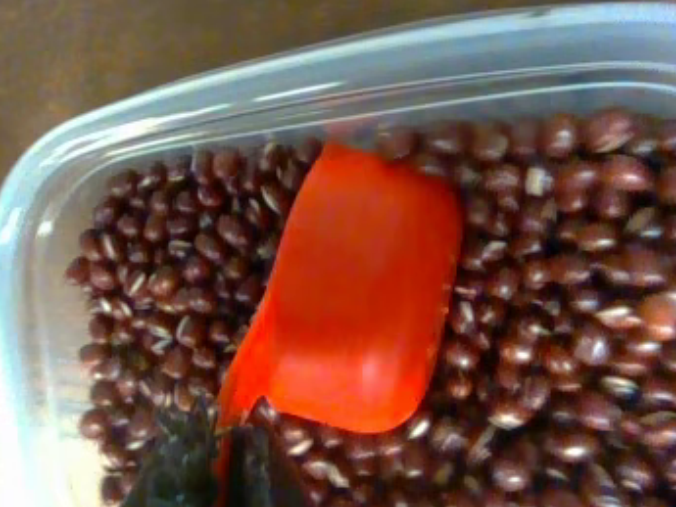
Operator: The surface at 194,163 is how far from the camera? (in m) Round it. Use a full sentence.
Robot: The surface at 194,163 is at a depth of 0.13 m.
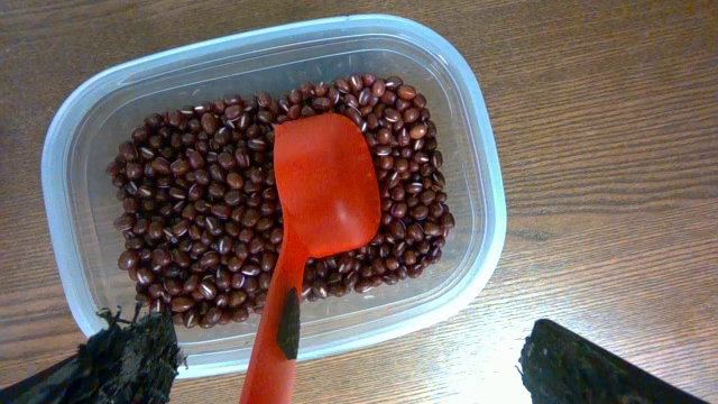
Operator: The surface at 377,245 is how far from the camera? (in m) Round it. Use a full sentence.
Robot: The surface at 377,245 is at a depth of 0.16 m.
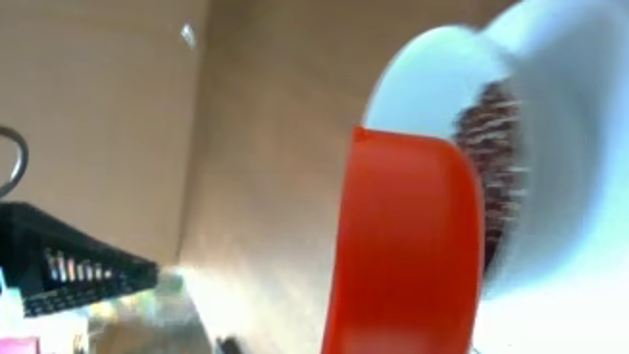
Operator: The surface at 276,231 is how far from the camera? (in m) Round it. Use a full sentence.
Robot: The surface at 276,231 is at a depth of 0.66 m.
